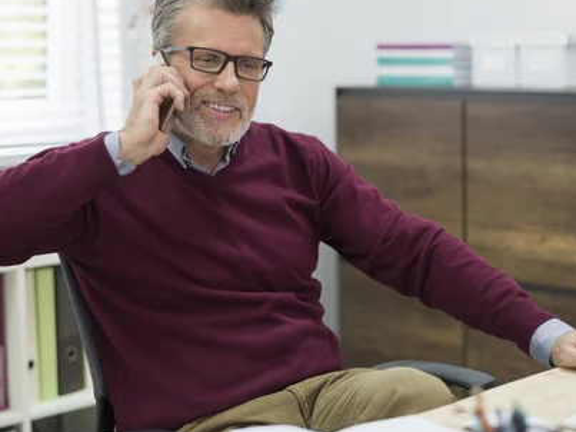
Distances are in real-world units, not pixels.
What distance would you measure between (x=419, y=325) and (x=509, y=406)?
218 centimetres

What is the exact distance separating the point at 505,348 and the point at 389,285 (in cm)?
131

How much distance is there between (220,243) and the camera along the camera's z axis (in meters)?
2.10

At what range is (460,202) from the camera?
360 cm

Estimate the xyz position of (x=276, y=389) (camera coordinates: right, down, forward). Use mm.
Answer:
(-20, 308, 2046)

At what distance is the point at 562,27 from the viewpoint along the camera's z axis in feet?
12.2

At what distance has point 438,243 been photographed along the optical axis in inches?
88.0

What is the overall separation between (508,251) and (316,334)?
57.5 inches

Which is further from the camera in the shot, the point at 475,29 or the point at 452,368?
the point at 475,29

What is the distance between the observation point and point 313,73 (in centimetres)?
421

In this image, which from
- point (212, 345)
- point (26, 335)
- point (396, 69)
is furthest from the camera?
point (396, 69)

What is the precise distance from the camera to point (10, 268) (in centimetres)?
301

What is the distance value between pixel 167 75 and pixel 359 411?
26.4 inches

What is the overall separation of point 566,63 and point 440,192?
1.86 feet

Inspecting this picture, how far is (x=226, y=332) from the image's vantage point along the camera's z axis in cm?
205

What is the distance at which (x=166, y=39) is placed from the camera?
2.16 m

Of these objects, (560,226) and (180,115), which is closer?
(180,115)

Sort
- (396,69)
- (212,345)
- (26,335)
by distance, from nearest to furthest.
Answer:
(212,345), (26,335), (396,69)

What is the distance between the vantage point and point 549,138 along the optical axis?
3.35 metres

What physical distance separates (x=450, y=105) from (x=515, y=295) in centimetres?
156

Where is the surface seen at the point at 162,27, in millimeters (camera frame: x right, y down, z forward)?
(-236, -353, 2171)

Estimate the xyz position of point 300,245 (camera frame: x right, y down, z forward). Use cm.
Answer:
(2, 6, 222)

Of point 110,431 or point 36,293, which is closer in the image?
point 110,431
